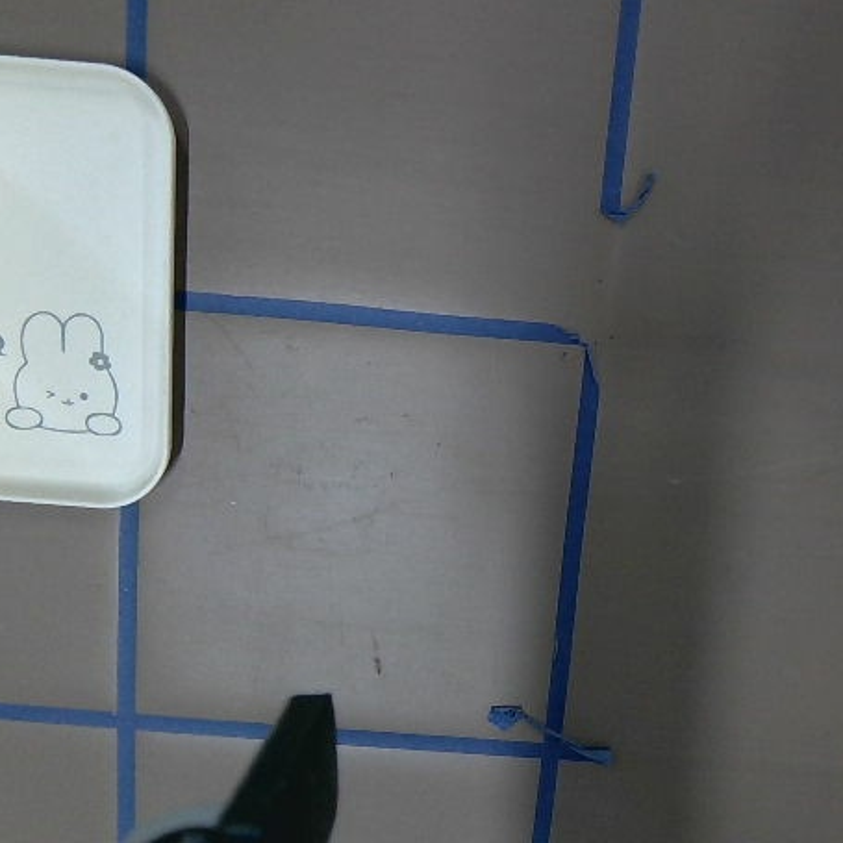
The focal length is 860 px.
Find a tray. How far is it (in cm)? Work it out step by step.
Pixel: (58, 149)
Opposite edges: (57, 62), (57, 503)
Apparent size = 503 − 62 = 441 px
Real size ≈ 22.4 cm
Distance = focal length × real size ÷ apparent size = 860 × 22.4 ÷ 441 = 43.7 cm
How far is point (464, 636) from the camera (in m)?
0.480
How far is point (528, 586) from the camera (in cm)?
47.6
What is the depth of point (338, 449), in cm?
45.9
